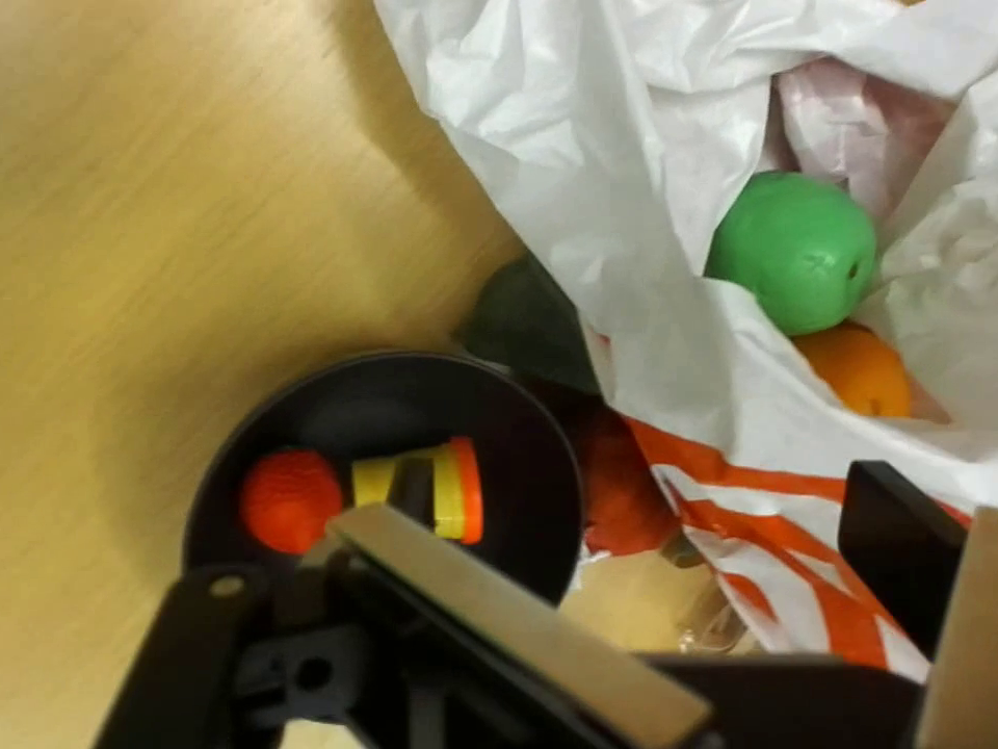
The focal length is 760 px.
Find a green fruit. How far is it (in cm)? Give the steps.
Position in the image: (796, 240)
Endpoints: (733, 205), (861, 296)
Size in pixels = √((861 − 733)² + (296 − 205)²) = 157 px
Actual size ≈ 7.6 cm
Distance from the camera = focal length × actual size ÷ size in pixels = 760 × 7.6 ÷ 157 = 36.8 cm
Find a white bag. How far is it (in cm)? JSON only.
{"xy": [598, 97], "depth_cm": 24.9}
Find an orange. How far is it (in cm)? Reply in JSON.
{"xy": [856, 362], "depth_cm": 36.6}
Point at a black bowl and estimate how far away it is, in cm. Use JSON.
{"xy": [385, 404], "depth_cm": 36.3}
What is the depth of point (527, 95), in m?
0.26
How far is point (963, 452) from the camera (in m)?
0.21
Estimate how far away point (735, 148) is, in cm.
35.9
